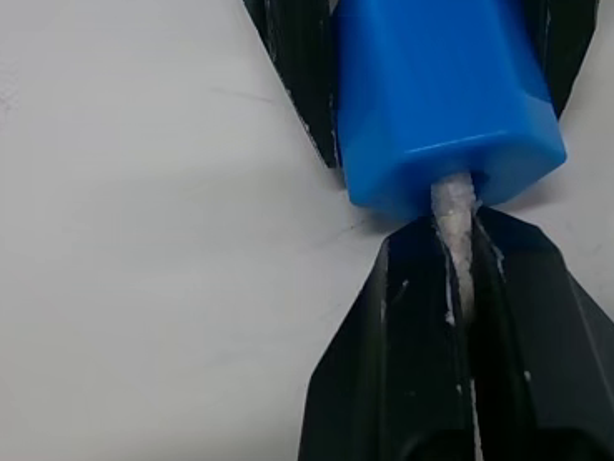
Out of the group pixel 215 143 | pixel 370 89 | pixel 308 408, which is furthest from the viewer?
pixel 215 143

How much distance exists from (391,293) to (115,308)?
0.184 ft

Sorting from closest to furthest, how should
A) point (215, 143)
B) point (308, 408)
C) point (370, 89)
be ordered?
point (308, 408)
point (370, 89)
point (215, 143)

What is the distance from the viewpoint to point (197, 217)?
11.3 centimetres

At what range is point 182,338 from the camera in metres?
0.11

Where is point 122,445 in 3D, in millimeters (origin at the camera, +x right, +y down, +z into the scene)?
(-27, 32, 103)

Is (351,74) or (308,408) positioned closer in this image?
(308,408)

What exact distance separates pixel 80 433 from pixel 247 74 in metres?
0.06

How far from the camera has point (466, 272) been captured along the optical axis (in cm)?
8.3

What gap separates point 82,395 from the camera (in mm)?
107

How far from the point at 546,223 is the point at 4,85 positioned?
3.99 inches

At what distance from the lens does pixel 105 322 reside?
11.0 centimetres

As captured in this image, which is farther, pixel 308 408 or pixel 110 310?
pixel 110 310

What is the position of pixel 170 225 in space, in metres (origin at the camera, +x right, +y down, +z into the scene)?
(-0.022, -0.001, 0.113)

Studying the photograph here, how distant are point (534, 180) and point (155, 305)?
0.06 m

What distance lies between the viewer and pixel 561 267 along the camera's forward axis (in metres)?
0.07

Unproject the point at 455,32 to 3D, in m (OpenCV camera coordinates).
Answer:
(0.020, -0.027, 0.085)

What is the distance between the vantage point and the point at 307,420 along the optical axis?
6.7 cm

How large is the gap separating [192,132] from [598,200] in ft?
0.23

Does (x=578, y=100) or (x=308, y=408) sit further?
(x=578, y=100)

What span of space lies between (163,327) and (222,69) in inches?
1.84

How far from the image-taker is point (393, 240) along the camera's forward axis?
0.08 metres

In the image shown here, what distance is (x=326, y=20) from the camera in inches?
3.67
